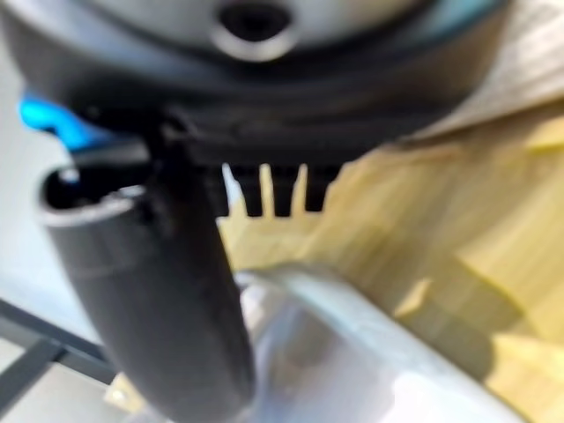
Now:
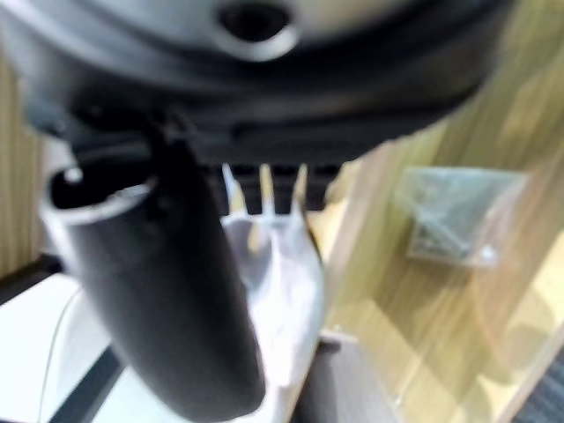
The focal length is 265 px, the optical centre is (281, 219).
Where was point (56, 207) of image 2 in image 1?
on the gripper
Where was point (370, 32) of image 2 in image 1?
on the gripper
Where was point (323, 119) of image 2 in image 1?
on the gripper
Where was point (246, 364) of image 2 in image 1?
on the gripper
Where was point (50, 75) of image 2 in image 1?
on the gripper
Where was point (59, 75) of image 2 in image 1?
on the gripper
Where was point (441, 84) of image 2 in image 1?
on the gripper
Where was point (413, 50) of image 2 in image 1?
on the gripper
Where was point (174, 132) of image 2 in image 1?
on the gripper
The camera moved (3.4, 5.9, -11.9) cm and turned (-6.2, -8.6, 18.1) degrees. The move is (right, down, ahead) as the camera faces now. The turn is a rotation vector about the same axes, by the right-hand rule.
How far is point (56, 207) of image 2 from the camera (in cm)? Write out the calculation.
In image 1: it moves with the camera, so can't triangulate
Depth ≈ 5.5 cm
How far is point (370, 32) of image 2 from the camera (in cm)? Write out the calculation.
In image 1: it moves with the camera, so can't triangulate
Depth ≈ 4.4 cm
